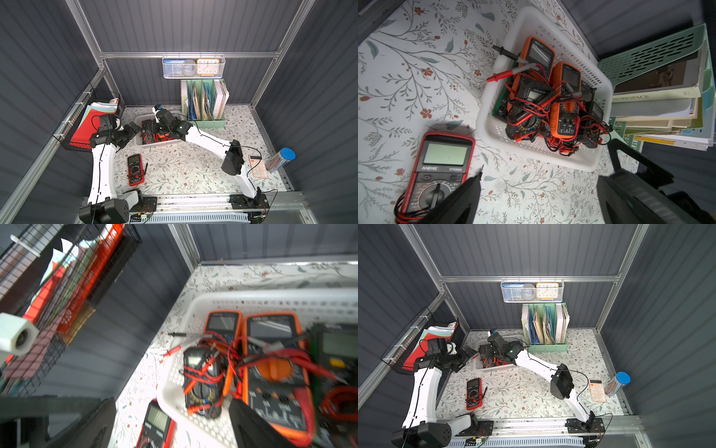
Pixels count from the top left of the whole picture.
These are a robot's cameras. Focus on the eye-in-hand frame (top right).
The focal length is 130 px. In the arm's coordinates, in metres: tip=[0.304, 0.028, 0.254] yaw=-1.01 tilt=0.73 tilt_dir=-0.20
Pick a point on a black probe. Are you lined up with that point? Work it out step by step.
Black probe: pixel (507, 53)
Spot straight below the gripper: (494, 146)
Offset right in the image ≈ 0.017 m
Offset up in the image ≈ 0.147 m
Image right, in the arm's axes = (cos(yaw), sin(yaw)) = (cos(-1.01), sin(-1.01)) = (0.532, -0.847)
Image up, in the arm's axes = (-sin(yaw), cos(yaw)) = (0.847, 0.532)
Move = offset right × image right + offset up × image up = 0.017 × (0.532, -0.847) + 0.147 × (0.847, 0.532) = (0.134, 0.064) m
Goal = tip + move = (0.304, 0.028) + (0.134, 0.064) = (0.438, 0.092) m
Distance to move = √(0.134² + 0.064²) = 0.148 m
Lined up (within 0.02 m)? 0.148 ≥ 0.02, so no
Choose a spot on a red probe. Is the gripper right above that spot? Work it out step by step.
Red probe: pixel (501, 75)
Spot straight below the gripper: (494, 146)
Offset right in the image ≈ 0.008 m
Offset up in the image ≈ 0.110 m
Image right, in the arm's axes = (cos(yaw), sin(yaw)) = (cos(-1.01), sin(-1.01)) = (0.532, -0.847)
Image up, in the arm's axes = (-sin(yaw), cos(yaw)) = (0.847, 0.532)
Move = offset right × image right + offset up × image up = 0.008 × (0.532, -0.847) + 0.110 × (0.847, 0.532) = (0.097, 0.052) m
Goal = tip + move = (0.304, 0.028) + (0.097, 0.052) = (0.401, 0.080) m
Distance to move = √(0.097² + 0.052²) = 0.110 m
Lined up (within 0.02 m)? 0.110 ≥ 0.02, so no
